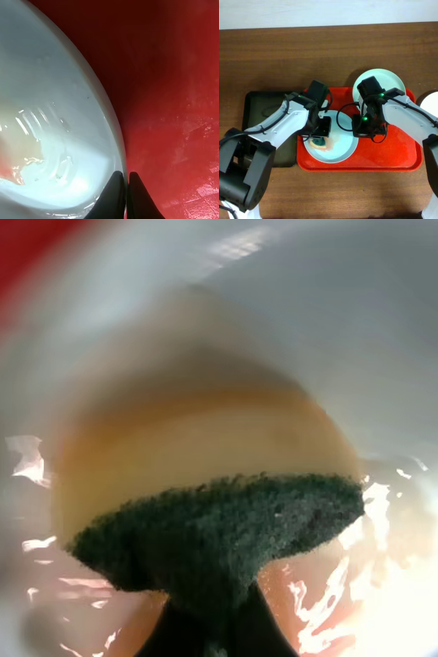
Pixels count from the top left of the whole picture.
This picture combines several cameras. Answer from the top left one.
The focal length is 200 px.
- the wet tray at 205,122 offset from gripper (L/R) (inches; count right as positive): 1.4
